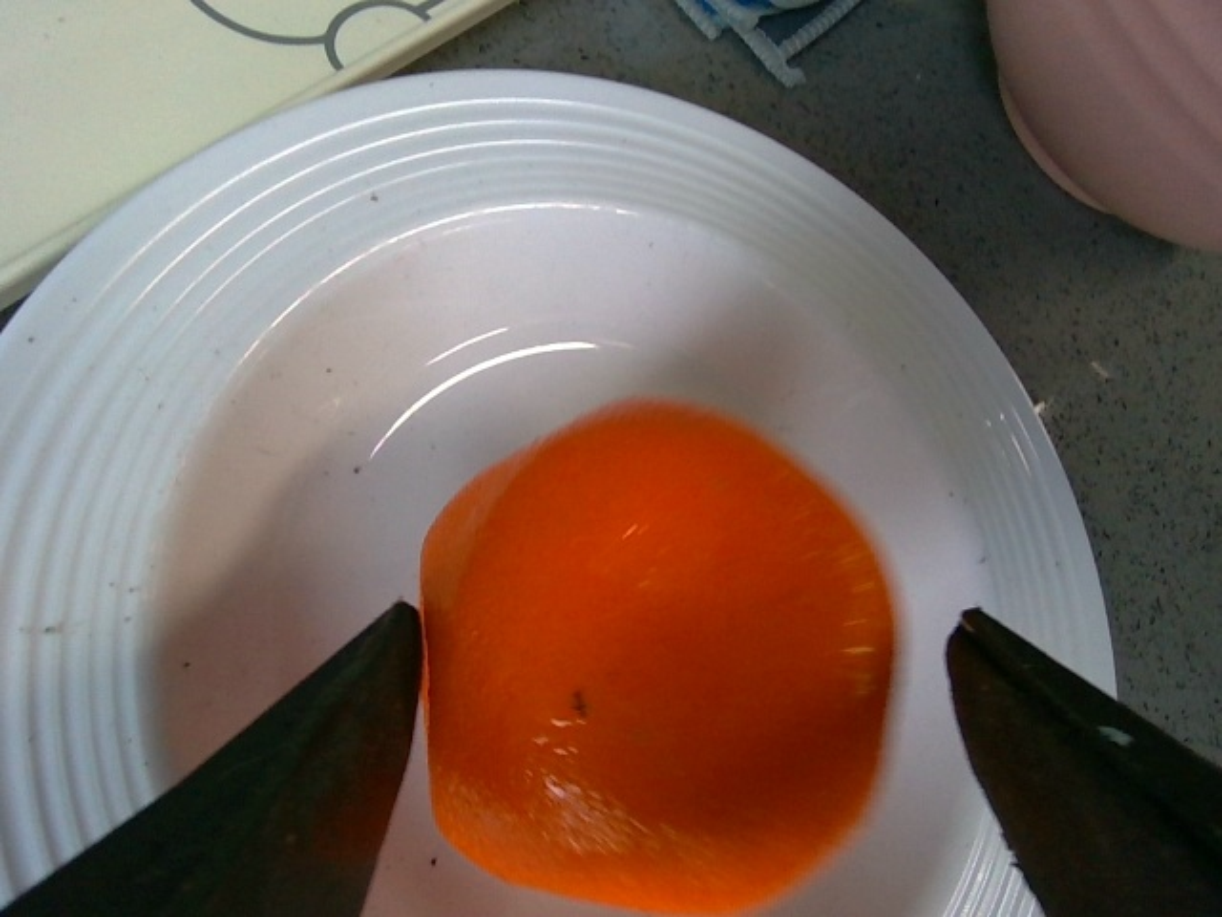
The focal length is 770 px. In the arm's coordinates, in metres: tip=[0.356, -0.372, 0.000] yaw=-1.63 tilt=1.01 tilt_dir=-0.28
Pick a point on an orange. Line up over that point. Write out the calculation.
Orange: at (655, 606)
Where the gripper would land: (676, 630)
Gap right in the picture ≈ -0.008 m
Gap up in the picture ≈ 0.000 m
Picture right, in the arm's axes = (cos(yaw), sin(yaw)) = (cos(-1.63), sin(-1.63)) = (-0.059, -0.998)
Picture up, in the arm's axes = (-sin(yaw), cos(yaw)) = (0.998, -0.059)
Move = gap right × picture right + gap up × picture up = -0.008 × (-0.059, -0.998) + 0.000 × (0.998, -0.059) = (0.000, 0.008) m
Goal = tip + move = (0.356, -0.372) + (0.000, 0.008) = (0.356, -0.364) m
Distance to move = √(0.000² + 0.008²) = 0.008 m
Already lined up (within 0.02 m)? 0.008 < 0.02, so yes
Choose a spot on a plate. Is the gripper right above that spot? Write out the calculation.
Plate: at (388, 285)
Where the gripper would land: (676, 630)
Gap right in the picture ≈ -0.044 m
Gap up in the picture ≈ 0.067 m
Picture right, in the arm's axes = (cos(yaw), sin(yaw)) = (cos(-1.63), sin(-1.63)) = (-0.059, -0.998)
Picture up, in the arm's axes = (-sin(yaw), cos(yaw)) = (0.998, -0.059)
Move = gap right × picture right + gap up × picture up = -0.044 × (-0.059, -0.998) + 0.067 × (0.998, -0.059) = (0.069, 0.040) m
Goal = tip + move = (0.356, -0.372) + (0.069, 0.040) = (0.425, -0.332) m
Distance to move = √(0.069² + 0.040²) = 0.080 m
Lined up (within 0.02 m)? 0.080 ≥ 0.02, so no
